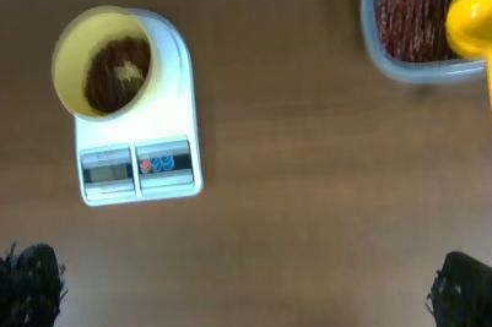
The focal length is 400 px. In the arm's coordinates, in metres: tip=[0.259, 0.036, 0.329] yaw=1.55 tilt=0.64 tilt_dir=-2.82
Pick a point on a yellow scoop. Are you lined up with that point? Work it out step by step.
Yellow scoop: at (491, 9)
Where the gripper would land, going straight down: (330, 208)
Offset right in the image ~ 0.151 m
Offset up in the image ~ 0.183 m
Image right, in the arm's axes = (cos(yaw), sin(yaw)) = (cos(1.55), sin(1.55)) = (0.021, 1.000)
Image up, in the arm's axes = (-sin(yaw), cos(yaw)) = (-1.000, 0.021)
Move = offset right * image right + offset up * image up = 0.151 * (0.021, 1.000) + 0.183 * (-1.000, 0.021) = (-0.180, 0.155) m
Goal = tip + move = (0.259, 0.036) + (-0.180, 0.155) = (0.079, 0.191) m
Distance to move = sqrt((-0.180)**2 + 0.155**2) = 0.238 m
Lined up (within 0.02 m)? 0.238 >= 0.02, so no
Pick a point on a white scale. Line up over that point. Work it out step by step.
White scale: at (136, 150)
Where the gripper would land, going straight down: (330, 208)
Offset right in the image ~ -0.218 m
Offset up in the image ~ 0.063 m
Image right, in the arm's axes = (cos(yaw), sin(yaw)) = (cos(1.55), sin(1.55)) = (0.021, 1.000)
Image up, in the arm's axes = (-sin(yaw), cos(yaw)) = (-1.000, 0.021)
Move = offset right * image right + offset up * image up = -0.218 * (0.021, 1.000) + 0.063 * (-1.000, 0.021) = (-0.068, -0.217) m
Goal = tip + move = (0.259, 0.036) + (-0.068, -0.217) = (0.191, -0.181) m
Distance to move = sqrt((-0.068)**2 + (-0.217)**2) = 0.227 m
Lined up to begin with (within 0.02 m)? 0.227 >= 0.02, so no
